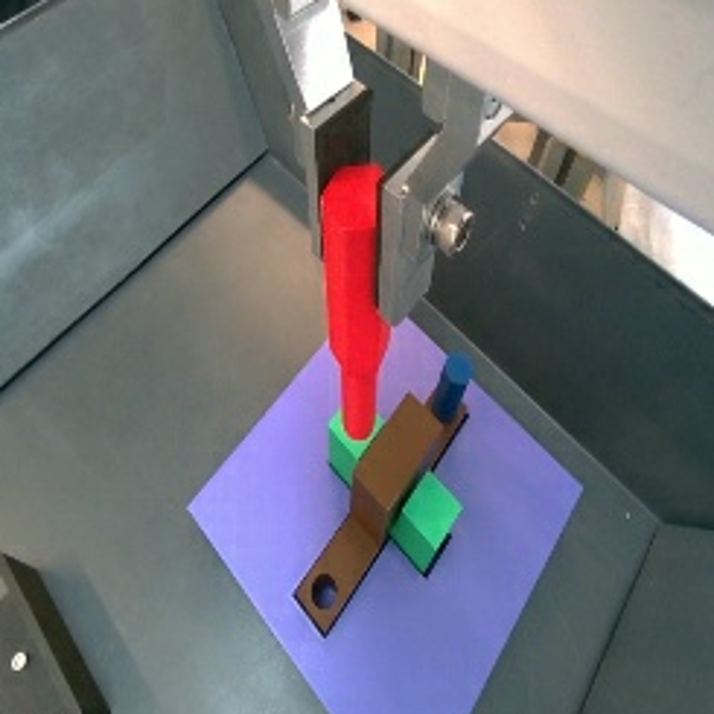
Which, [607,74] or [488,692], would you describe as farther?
[488,692]

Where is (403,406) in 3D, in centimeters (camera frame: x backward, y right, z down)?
(-31.1, 3.2, 2.5)

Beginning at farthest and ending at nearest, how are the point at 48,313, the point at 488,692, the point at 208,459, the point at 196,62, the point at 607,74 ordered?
the point at 196,62 > the point at 48,313 > the point at 208,459 > the point at 488,692 > the point at 607,74

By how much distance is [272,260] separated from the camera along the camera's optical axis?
524mm

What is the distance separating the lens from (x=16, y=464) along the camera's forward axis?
42.1 cm

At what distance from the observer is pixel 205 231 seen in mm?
537

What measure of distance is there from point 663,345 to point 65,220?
569mm

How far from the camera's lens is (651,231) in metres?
0.361

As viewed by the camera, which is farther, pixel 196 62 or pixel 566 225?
pixel 196 62

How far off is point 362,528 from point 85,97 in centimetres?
44.5

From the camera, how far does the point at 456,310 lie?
49.6 cm

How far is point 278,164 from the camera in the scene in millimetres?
583

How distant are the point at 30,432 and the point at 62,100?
26.0 centimetres

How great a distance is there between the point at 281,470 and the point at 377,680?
5.44 inches

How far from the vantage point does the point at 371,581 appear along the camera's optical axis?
13.52 inches

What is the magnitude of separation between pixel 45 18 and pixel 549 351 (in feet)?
1.853

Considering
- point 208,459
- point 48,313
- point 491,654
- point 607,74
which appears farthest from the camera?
point 48,313

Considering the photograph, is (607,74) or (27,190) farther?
(27,190)

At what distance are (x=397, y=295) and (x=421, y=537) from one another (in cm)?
20.2

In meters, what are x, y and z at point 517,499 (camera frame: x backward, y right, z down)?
(-0.372, 0.130, 0.087)

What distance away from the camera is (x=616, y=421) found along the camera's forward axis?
1.356 ft

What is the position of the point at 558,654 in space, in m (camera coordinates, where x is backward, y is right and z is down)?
(-0.378, 0.167, 0.185)

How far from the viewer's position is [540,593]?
396mm
